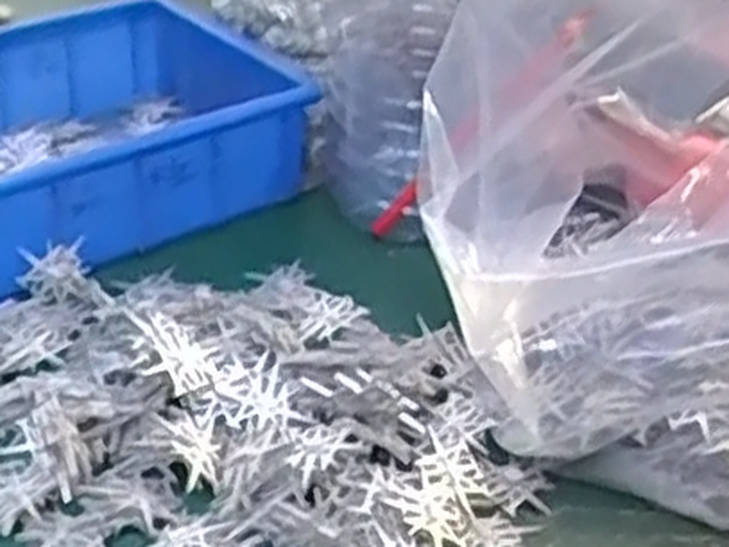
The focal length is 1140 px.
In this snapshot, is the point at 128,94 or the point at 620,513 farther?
the point at 128,94

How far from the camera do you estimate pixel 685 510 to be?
18.37 inches

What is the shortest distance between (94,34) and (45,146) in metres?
0.084

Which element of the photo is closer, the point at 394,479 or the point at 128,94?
the point at 394,479

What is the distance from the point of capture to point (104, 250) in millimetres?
588

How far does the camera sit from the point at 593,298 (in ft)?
1.628

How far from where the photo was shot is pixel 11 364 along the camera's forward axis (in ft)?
1.630

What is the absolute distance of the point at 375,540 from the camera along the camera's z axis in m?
0.424

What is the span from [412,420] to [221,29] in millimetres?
305

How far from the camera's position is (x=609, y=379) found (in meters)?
0.485

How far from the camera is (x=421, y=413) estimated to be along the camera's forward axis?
492 mm

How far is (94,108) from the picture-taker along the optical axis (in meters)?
0.729

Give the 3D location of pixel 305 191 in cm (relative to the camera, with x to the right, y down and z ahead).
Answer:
(-3.5, -4.8, 66.5)

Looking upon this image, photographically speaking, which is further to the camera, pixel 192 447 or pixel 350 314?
pixel 350 314

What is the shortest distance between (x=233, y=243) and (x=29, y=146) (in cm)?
13.5

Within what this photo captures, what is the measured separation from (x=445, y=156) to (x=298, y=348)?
0.408 ft

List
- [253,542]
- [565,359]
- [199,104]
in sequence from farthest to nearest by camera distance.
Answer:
[199,104] → [565,359] → [253,542]

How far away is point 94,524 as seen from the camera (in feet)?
1.414

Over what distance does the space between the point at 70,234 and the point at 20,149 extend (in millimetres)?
115

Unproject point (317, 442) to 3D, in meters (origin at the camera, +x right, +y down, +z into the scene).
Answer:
(-0.019, 0.067, 0.452)

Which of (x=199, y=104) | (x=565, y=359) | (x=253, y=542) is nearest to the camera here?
(x=253, y=542)

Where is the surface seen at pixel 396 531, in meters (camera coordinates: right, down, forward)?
(0.012, 0.097, 0.428)

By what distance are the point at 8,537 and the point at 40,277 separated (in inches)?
6.21
